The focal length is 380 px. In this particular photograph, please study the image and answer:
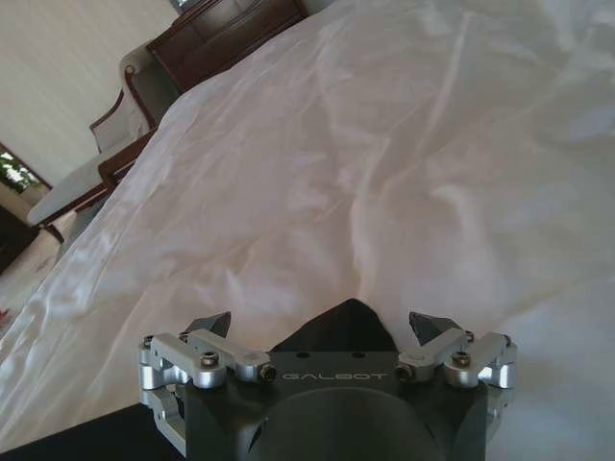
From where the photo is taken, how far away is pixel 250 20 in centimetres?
264.0

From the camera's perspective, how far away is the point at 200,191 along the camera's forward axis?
61.7 centimetres

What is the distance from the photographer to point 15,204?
4378 millimetres

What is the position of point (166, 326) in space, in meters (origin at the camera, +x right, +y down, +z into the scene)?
(-0.141, 0.096, 0.389)

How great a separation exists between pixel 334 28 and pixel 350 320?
2.764 ft

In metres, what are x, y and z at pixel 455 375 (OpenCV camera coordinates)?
(0.047, 0.044, 0.117)

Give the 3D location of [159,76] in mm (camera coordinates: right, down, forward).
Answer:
(-1154, -1261, 2998)

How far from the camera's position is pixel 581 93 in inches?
11.93

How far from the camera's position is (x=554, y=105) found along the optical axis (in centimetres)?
31.2

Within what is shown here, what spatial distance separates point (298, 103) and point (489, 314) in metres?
0.545

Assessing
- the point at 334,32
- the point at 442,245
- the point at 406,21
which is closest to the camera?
the point at 442,245

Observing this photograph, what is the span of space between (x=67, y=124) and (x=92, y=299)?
3.815 metres

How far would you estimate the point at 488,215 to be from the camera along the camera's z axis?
10.45 inches

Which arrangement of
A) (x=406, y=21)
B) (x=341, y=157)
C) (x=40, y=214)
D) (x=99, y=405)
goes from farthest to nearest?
(x=40, y=214)
(x=406, y=21)
(x=341, y=157)
(x=99, y=405)

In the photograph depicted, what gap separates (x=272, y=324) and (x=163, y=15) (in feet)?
11.335

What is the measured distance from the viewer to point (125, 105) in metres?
3.185

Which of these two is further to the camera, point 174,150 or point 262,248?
point 174,150

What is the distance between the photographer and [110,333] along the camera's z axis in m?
0.433

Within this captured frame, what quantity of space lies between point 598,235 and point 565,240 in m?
0.016

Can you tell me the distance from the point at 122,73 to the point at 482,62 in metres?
2.786

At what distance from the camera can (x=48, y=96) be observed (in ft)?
11.252

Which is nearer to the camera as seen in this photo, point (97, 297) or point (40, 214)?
point (97, 297)

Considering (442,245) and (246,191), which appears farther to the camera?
(246,191)
